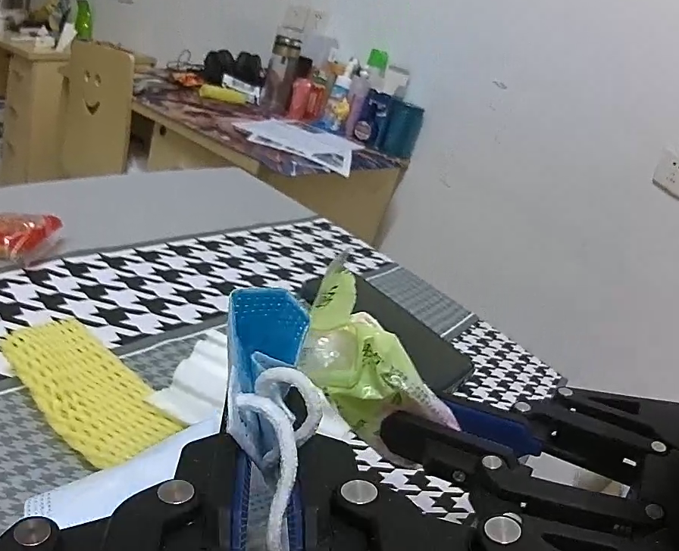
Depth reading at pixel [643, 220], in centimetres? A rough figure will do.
92 centimeters
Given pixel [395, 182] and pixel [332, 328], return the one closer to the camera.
pixel [332, 328]
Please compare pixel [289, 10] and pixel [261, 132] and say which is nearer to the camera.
pixel [261, 132]
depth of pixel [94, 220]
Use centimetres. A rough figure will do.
41 centimeters
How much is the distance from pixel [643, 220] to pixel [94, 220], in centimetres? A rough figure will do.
109 centimeters
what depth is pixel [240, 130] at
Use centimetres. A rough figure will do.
91 centimeters
